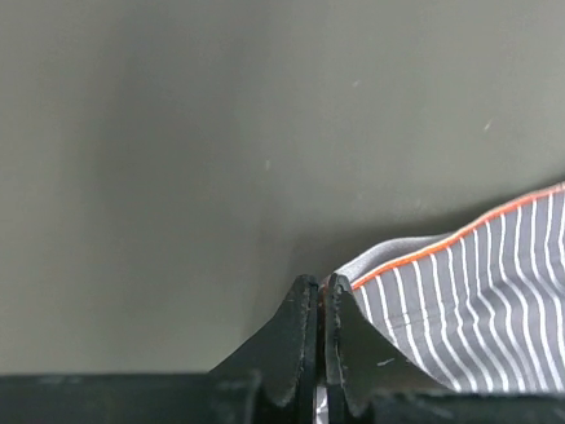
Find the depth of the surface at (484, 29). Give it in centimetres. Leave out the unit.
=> 17.8
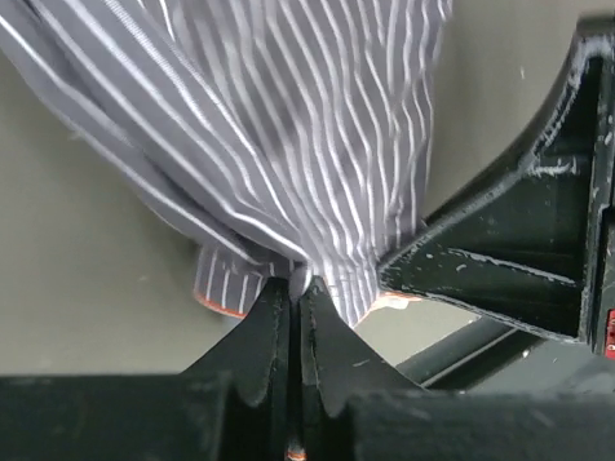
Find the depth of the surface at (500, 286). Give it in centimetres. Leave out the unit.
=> 18.4
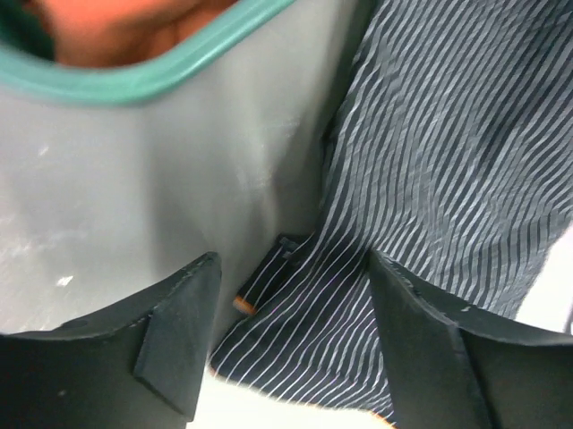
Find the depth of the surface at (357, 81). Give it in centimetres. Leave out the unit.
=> 15.5
